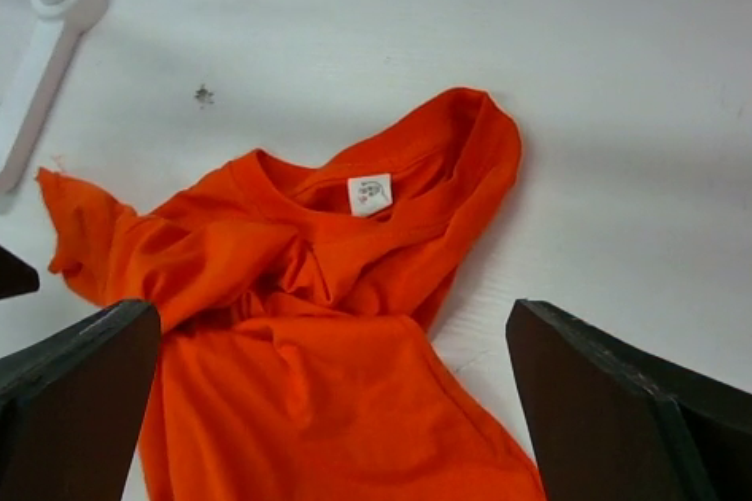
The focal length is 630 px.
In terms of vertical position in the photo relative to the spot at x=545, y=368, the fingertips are further up.
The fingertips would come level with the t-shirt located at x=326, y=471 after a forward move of 0.03m.
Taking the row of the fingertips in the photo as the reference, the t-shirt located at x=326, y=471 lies below it.
